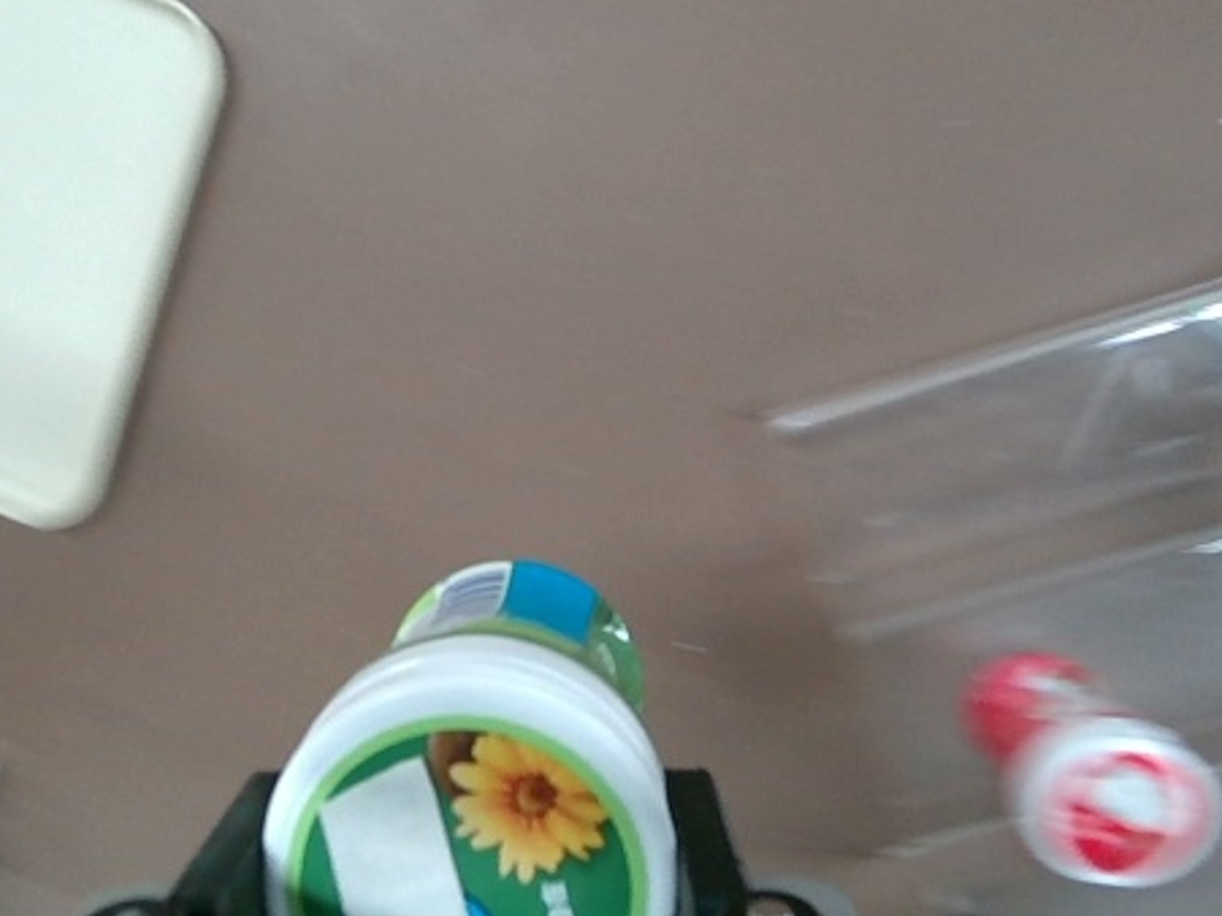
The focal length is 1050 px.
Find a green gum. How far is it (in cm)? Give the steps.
Position in the image: (470, 884)
Edges: (266, 869), (665, 790)
Size in pixels = sqrt((665 - 266)^2 + (869 - 790)^2) = 407 px
True size ≈ 5.1 cm
Depth = focal length * true size / size in pixels = 1050 * 5.1 / 407 = 13.2 cm
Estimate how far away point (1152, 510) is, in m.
0.495
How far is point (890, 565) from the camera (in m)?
0.509
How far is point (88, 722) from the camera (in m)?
0.553
